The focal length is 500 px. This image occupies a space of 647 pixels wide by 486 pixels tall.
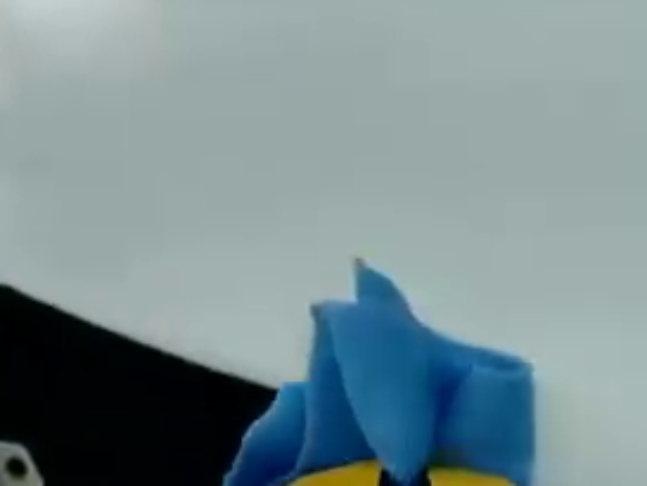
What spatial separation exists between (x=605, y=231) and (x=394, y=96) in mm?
92

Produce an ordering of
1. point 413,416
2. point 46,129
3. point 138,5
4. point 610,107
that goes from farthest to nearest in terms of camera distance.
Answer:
1. point 138,5
2. point 46,129
3. point 610,107
4. point 413,416

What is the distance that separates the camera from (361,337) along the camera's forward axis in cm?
11.8

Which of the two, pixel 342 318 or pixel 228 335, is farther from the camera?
pixel 228 335

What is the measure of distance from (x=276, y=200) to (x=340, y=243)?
3.1 cm

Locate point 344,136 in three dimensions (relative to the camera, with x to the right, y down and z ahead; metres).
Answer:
(0.008, -0.039, 0.181)

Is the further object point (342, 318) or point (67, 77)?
point (67, 77)

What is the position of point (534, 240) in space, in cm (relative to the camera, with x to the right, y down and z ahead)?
(6.5, -0.1, 14.4)

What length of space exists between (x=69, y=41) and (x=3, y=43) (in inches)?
4.70

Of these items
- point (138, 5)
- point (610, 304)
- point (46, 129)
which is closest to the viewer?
point (610, 304)

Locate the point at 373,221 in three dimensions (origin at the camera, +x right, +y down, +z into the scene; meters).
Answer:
(0.016, -0.007, 0.164)

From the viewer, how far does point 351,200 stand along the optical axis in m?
0.17

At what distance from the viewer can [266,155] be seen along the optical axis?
189 mm

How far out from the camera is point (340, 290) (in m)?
0.16

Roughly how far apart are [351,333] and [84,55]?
258 mm

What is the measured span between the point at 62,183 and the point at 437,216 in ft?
0.60

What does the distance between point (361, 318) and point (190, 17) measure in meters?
0.21

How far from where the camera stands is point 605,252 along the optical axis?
135 millimetres

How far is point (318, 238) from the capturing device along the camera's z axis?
0.17 meters

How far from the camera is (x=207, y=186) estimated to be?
19.2cm

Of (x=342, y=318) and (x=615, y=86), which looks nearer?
(x=342, y=318)

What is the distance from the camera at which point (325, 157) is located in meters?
0.18

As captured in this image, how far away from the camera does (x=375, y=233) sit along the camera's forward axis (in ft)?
0.53
